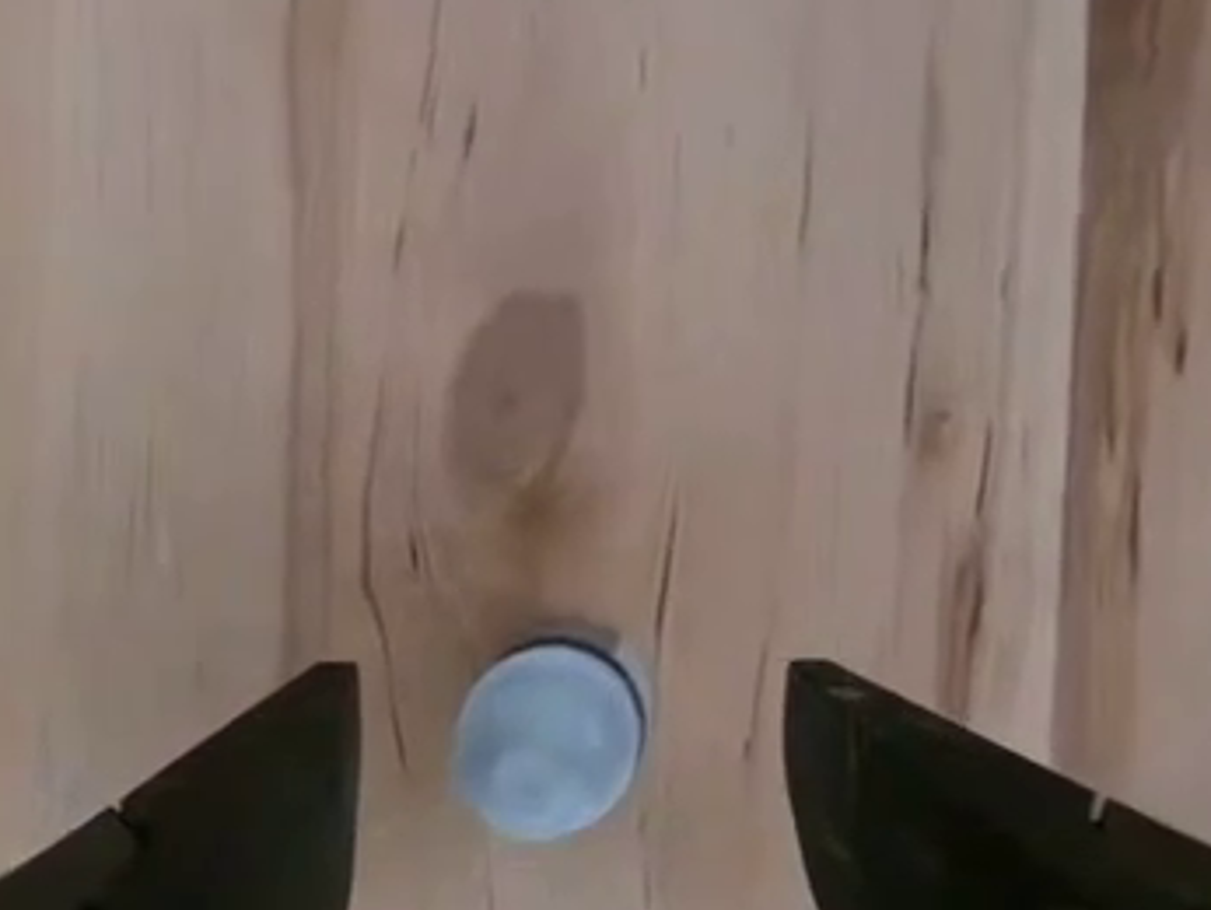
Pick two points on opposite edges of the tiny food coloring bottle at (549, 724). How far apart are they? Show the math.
True span ≈ 2.0 cm
Edges: (549, 635), (549, 841)
Span in pixels = 841 - 635 = 206 px
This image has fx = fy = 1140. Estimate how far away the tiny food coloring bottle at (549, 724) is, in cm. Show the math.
Depth = focal length × true span / span in pixels = 1140 × 2.0 / 206 = 11.1 cm
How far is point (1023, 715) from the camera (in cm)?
13.3
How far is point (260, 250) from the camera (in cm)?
15.0
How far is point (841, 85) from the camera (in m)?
0.139
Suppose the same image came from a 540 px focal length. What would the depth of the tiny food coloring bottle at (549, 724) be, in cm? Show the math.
Depth = focal length × true span / span in pixels = 540 × 2.0 / 206 = 5.2 cm
